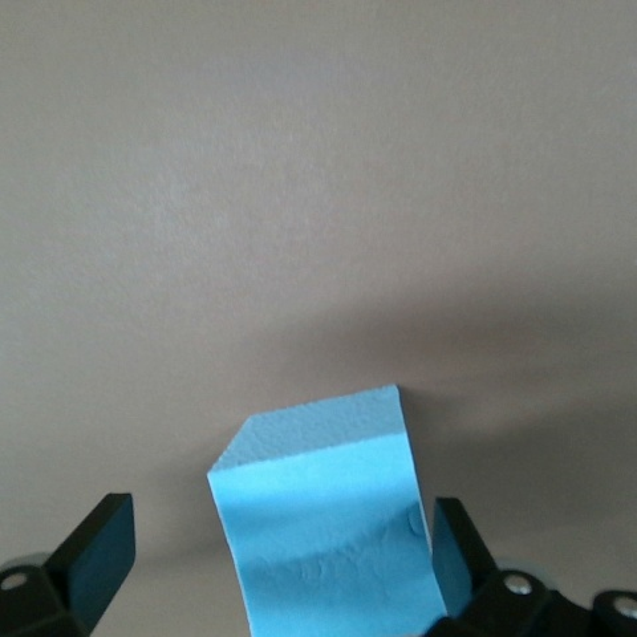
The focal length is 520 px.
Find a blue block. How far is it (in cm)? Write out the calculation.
Pixel: (313, 483)
Endpoints: (229, 547), (420, 506)
Apparent size = √((420 - 229)² + (547 - 506)²) = 195 px
True size ≈ 5.8 cm
Depth = focal length × true size / apparent size = 520 × 5.8 / 195 = 15.5 cm
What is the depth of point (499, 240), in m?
0.193
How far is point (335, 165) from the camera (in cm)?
19.6
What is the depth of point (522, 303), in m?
0.195
